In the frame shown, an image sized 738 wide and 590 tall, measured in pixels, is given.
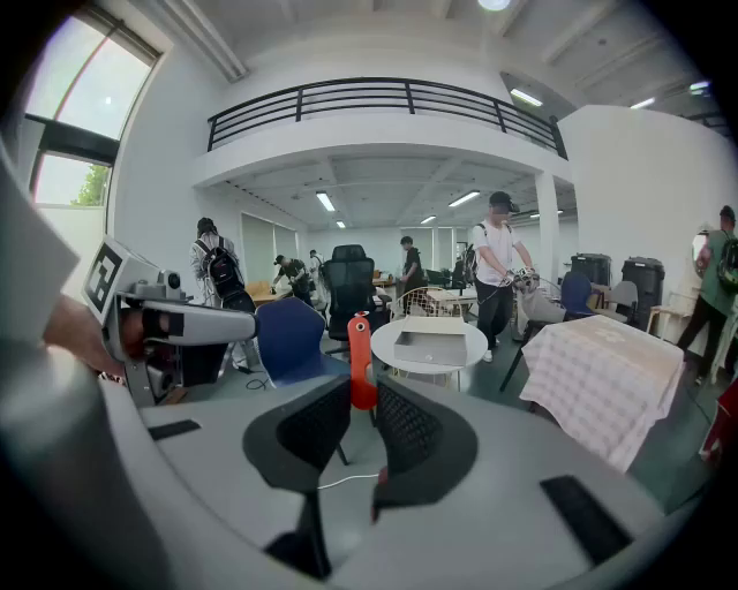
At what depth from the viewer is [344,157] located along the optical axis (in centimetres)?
229.6

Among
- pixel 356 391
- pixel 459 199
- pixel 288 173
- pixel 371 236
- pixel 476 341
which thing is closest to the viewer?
pixel 356 391

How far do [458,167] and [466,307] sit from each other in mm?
2467

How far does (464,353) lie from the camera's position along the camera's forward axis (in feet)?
1.562

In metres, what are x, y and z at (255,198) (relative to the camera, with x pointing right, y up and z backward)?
(-2.523, 2.095, -3.236)

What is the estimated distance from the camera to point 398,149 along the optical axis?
5.734 ft

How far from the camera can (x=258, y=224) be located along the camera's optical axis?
142.00 inches

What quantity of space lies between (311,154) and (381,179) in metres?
1.794

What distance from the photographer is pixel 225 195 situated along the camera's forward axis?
2.340 metres

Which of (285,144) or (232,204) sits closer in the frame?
(285,144)

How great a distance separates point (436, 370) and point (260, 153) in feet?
9.016

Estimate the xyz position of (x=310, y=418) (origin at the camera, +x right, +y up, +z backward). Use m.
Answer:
(-0.027, -0.060, -0.069)

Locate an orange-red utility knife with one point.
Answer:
(361, 357)

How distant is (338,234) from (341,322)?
4639 mm

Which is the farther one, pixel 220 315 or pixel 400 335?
pixel 400 335

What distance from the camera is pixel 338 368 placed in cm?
93.8

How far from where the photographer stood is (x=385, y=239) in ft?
18.466

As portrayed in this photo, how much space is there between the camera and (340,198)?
3981 mm
